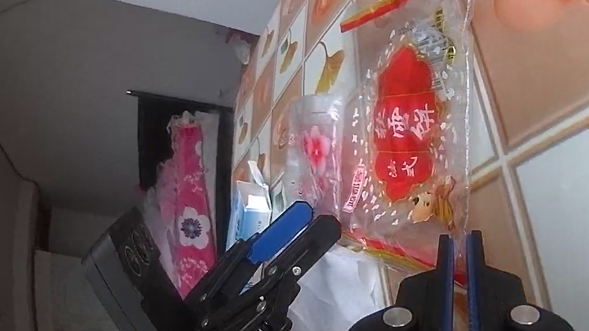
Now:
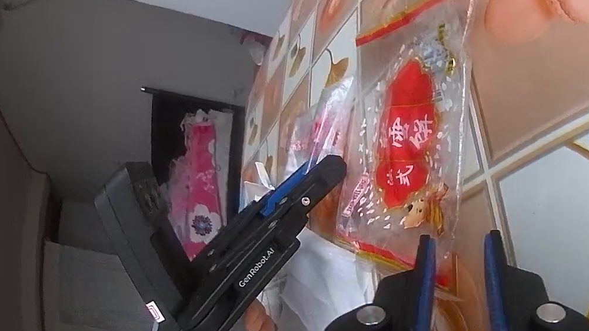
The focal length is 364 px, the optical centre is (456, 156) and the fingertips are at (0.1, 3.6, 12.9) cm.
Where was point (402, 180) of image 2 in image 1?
[409, 172]
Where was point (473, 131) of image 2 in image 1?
[485, 117]
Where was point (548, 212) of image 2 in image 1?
[572, 197]
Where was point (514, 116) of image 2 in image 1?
[530, 100]
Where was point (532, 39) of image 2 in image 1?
[549, 22]
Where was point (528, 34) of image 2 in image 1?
[544, 19]
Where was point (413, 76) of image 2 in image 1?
[408, 63]
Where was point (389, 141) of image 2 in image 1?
[388, 132]
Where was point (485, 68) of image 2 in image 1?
[496, 53]
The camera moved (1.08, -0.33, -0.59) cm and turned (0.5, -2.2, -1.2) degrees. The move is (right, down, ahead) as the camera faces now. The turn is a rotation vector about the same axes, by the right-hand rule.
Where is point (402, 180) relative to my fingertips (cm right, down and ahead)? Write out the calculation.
Match in image 1: (409, 172)
Lens distortion: small
Without the rotation = (409, 172) rotated by (-0.5, 2.2, 1.2) degrees = (423, 174)
Disparity in x = 423 - 402 = 21 px
Pixels from centre = 423 - 456 = -33 px
Depth = (focal length * move right - pixels from centre * move ahead) / disparity = (364 * 1.08 - (-33) * (-0.59)) / 21 = (393.12 - 19.47) / 21 = 373.65 / 21 = 17.8 cm
Right of the camera = (x - centre x) * depth / focal length = (402 - 456) * 17.8 / 364 = -2.6 cm
Down from the camera = (y - centre y) * depth / focal length = (180 - 156) * 17.8 / 364 = 1.2 cm
Offset = (right, down, depth) - fingertips = (-2.6, 1.2, 17.8) - (0.1, 3.6, 12.9) = (-2.7, -2.4, 4.9) cm
Between the fingers? no
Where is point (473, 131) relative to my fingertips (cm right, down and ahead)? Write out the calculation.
Match in image 1: (485, 117)
Lens distortion: small
Without the rotation = (485, 117) rotated by (-0.5, 2.2, 1.2) degrees = (500, 121)
Disparity in x = 500 - 473 = 27 px
Pixels from centre = 500 - 456 = 44 px
Depth = (focal length * move right - pixels from centre * move ahead) / disparity = (364 * 1.08 - 44 * (-0.59)) / 27 = (393.12 - (-25.96)) / 27 = 419.08 / 27 = 15.5 cm
Right of the camera = (x - centre x) * depth / focal length = (473 - 456) * 15.5 / 364 = 0.7 cm
Down from the camera = (y - centre y) * depth / focal length = (131 - 156) * 15.5 / 364 = -1.1 cm
Offset = (right, down, depth) - fingertips = (0.7, -1.1, 15.5) - (0.1, 3.6, 12.9) = (0.6, -4.7, 2.6) cm
Between the fingers? no
